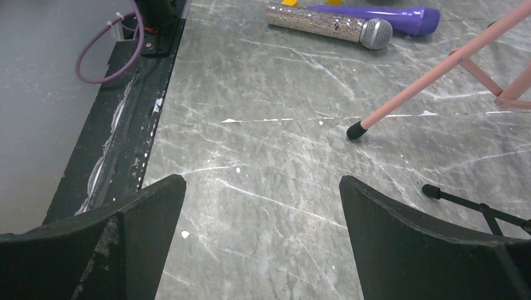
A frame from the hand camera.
Find which of the glittery silver microphone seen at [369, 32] and the pink stand leg seen at [415, 87] is closer to the robot's fingertips. Answer: The pink stand leg.
